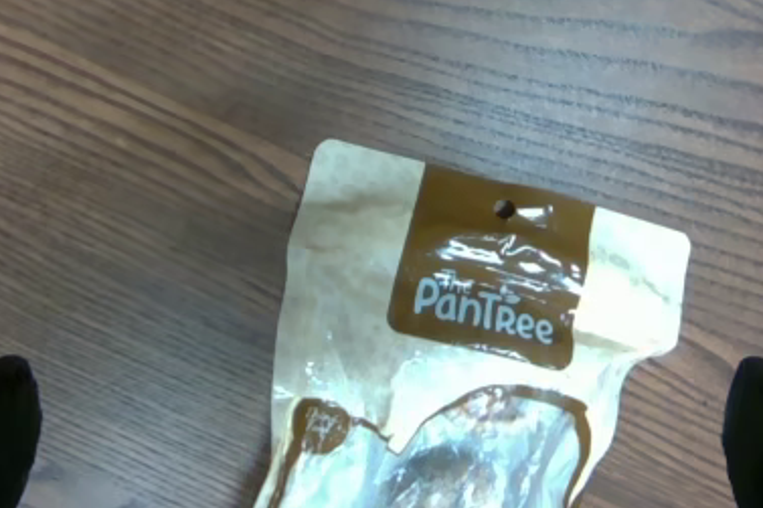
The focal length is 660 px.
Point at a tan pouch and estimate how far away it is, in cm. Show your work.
Pixel: (484, 292)
Edges: (279, 330), (621, 379)
Apparent size = √((621 − 279)² + (379 − 330)²) = 345 px
True size ≈ 13.2 cm
Distance = focal length × true size ÷ apparent size = 660 × 13.2 ÷ 345 = 25.3 cm
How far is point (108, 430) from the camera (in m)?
0.273
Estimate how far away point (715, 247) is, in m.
0.267
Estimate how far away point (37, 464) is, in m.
0.275
